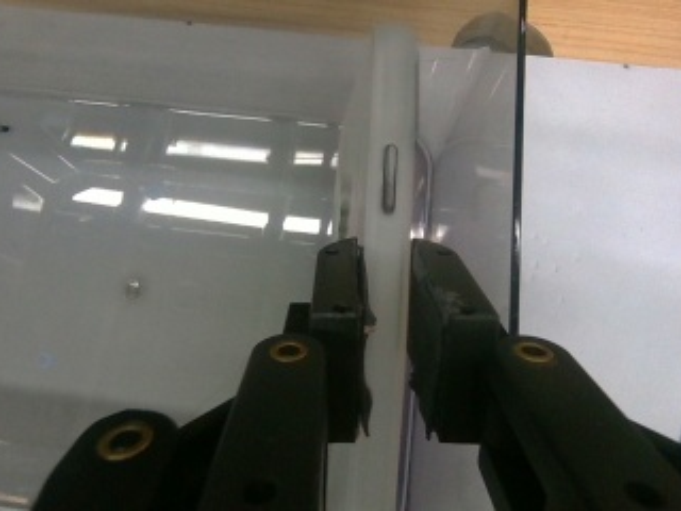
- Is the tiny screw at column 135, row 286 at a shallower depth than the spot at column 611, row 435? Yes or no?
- No.
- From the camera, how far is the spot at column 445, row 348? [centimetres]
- 7.5 cm.
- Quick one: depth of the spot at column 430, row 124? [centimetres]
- 19.8 cm.
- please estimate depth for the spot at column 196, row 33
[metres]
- 0.210 m.
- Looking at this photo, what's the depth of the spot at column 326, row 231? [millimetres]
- 188 mm.
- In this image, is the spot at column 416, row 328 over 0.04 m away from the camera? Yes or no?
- Yes.
